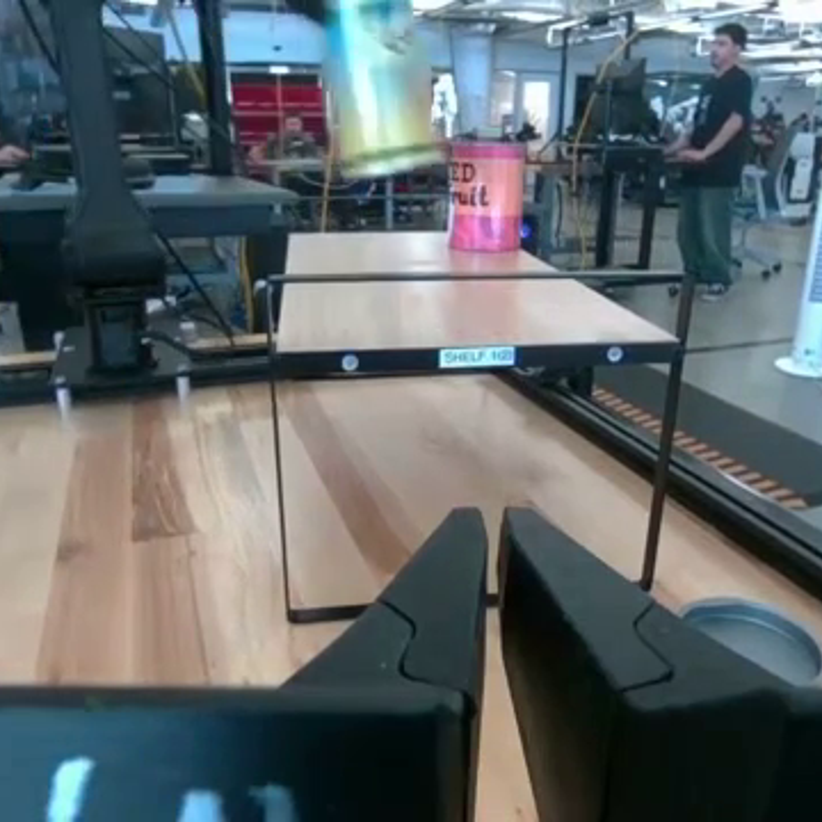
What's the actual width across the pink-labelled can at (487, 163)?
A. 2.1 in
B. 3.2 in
A. 2.1 in
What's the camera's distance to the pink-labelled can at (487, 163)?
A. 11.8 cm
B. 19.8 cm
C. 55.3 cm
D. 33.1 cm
C. 55.3 cm
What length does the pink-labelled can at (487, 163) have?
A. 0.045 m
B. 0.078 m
B. 0.078 m
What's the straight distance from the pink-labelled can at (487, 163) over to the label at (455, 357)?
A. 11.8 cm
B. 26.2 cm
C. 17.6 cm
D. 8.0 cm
B. 26.2 cm
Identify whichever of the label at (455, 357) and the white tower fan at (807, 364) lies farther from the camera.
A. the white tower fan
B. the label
A. the white tower fan
